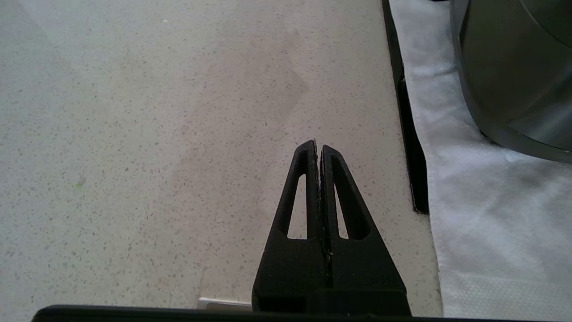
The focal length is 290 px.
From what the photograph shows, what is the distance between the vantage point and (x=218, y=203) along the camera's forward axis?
32.6 cm

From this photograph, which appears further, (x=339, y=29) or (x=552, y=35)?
(x=339, y=29)

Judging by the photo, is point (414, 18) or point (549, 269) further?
point (414, 18)

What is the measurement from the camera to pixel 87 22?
49.0 centimetres

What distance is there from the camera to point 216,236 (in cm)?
30.8

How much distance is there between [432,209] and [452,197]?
0.026 metres

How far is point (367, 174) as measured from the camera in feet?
1.103

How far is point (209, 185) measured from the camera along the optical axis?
1.101 ft

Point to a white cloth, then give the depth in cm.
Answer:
[482, 201], 31.1 cm

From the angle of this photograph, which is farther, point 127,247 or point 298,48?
point 298,48

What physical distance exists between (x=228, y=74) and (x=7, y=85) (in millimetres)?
326

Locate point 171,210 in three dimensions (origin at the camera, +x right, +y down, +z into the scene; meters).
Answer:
(-0.129, 0.050, 0.323)

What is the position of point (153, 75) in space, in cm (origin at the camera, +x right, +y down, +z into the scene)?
(-19.6, -13.3, 42.5)

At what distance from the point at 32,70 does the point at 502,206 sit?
65.9 centimetres

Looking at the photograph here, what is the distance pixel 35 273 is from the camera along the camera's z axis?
0.299m

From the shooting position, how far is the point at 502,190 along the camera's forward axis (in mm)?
314

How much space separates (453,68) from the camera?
1.274 feet

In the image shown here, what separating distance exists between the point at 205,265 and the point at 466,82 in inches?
13.88
